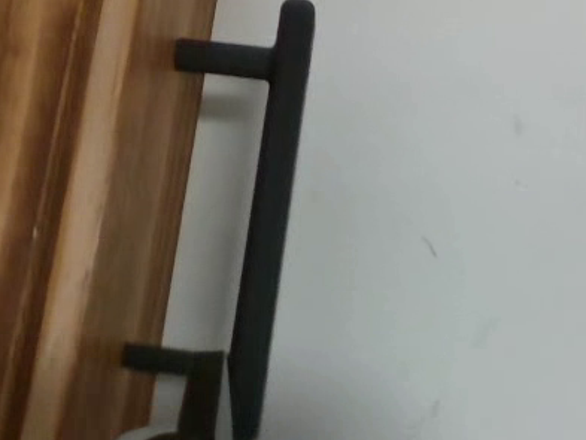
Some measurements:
How much is the distance from the surface at (210, 206) to the surface at (303, 64)? Roughly is fine. 9 cm
Between the surface at (345, 66) and the surface at (303, 64), what's closest to the camera? the surface at (303, 64)
Depth estimate for the surface at (497, 167), please. Roughly is fine. 41 cm
Find the distance between the surface at (210, 206) and the camera. Roughly is fine. 41 cm
distance camera the surface at (477, 69)
Roughly is fine. 42 cm
The surface at (543, 199) is how far from the camera? Roughly is fine. 40 cm
